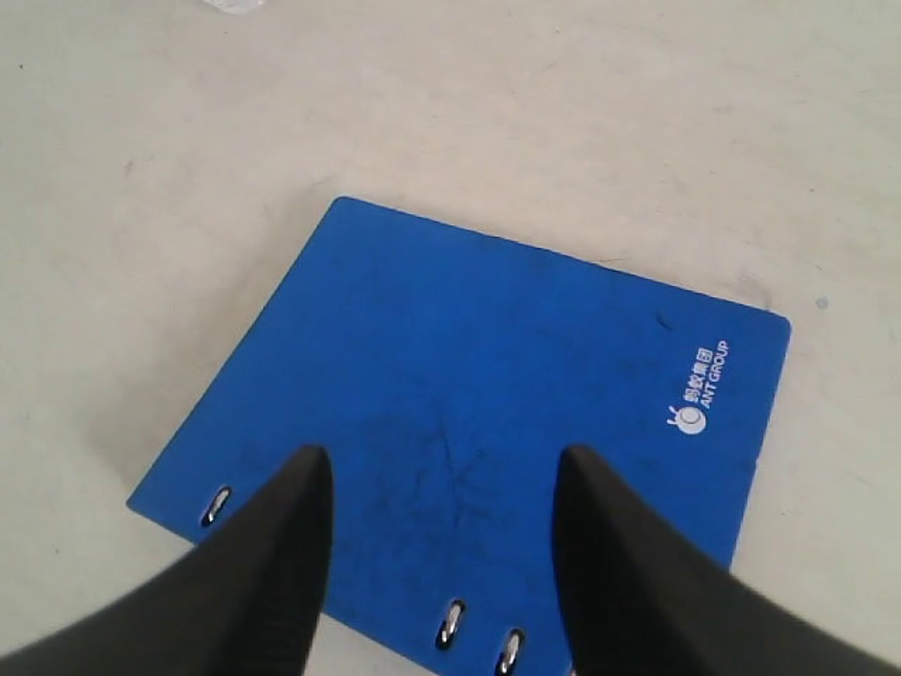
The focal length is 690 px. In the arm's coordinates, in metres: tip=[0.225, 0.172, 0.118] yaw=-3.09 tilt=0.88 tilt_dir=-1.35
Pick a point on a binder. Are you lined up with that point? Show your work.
Binder: at (439, 352)
Where the gripper would land if lowered vertically: (510, 582)
Error right in the image ≈ -0.024 m
Error up in the image ≈ 0.081 m
Image right, in the arm's axes = (cos(yaw), sin(yaw)) = (cos(-3.09), sin(-3.09)) = (-0.999, -0.052)
Image up, in the arm's axes = (-sin(yaw), cos(yaw)) = (0.052, -0.999)
Move = error right × image right + error up × image up = -0.024 × (-0.999, -0.052) + 0.081 × (0.052, -0.999) = (0.028, -0.080) m
Goal = tip + move = (0.225, 0.172) + (0.028, -0.080) = (0.253, 0.092) m
Distance to move = √(0.028² + (-0.080)²) = 0.085 m
Lined up (within 0.02 m)? 0.085 ≥ 0.02, so no
